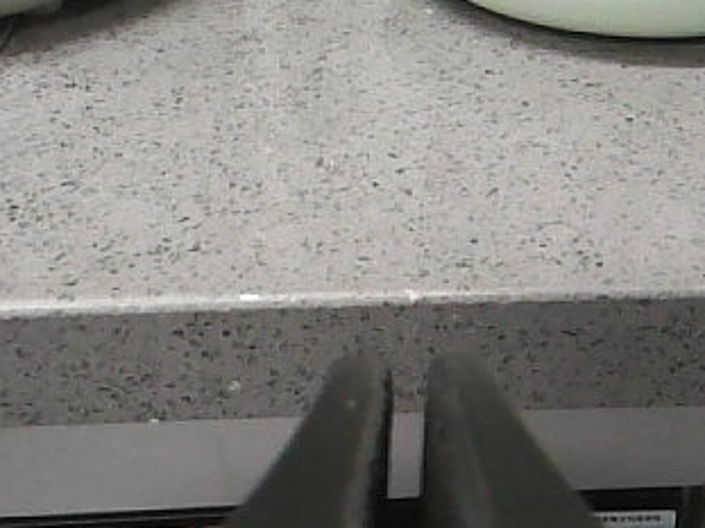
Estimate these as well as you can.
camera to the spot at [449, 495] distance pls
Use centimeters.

9.2 centimeters.

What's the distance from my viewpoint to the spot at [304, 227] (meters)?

Roughly 0.300 meters from the viewpoint.

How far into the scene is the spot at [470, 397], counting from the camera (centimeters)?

It's 10.7 centimeters away.

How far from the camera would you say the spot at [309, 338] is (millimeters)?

The camera is 283 millimeters from the spot at [309, 338].

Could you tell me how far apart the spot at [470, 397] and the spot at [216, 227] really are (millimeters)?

Approximately 201 millimeters.

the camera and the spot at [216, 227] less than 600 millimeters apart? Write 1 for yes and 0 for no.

1

